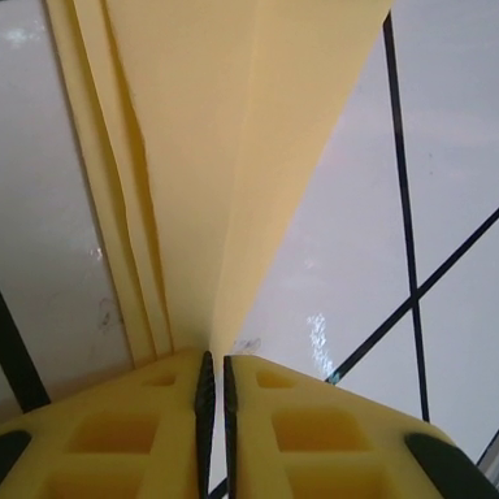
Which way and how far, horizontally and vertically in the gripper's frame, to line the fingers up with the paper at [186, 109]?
Left 0.5 centimetres, then up 4.6 centimetres.
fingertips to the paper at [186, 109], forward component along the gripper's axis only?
1.3 centimetres.
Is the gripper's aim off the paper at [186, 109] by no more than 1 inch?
Nope.
